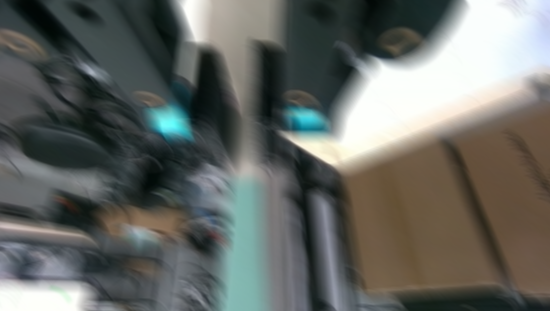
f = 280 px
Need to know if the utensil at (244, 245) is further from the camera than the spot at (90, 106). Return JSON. {"value": false}
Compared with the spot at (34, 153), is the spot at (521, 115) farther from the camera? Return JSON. {"value": true}
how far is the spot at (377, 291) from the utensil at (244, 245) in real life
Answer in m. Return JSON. {"value_m": 1.93}
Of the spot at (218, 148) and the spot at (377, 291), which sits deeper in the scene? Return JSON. {"value": "spot at (377, 291)"}
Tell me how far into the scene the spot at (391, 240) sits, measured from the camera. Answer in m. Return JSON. {"value_m": 1.77}
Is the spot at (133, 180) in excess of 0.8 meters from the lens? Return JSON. {"value": true}
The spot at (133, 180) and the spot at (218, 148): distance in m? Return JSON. {"value_m": 1.60}
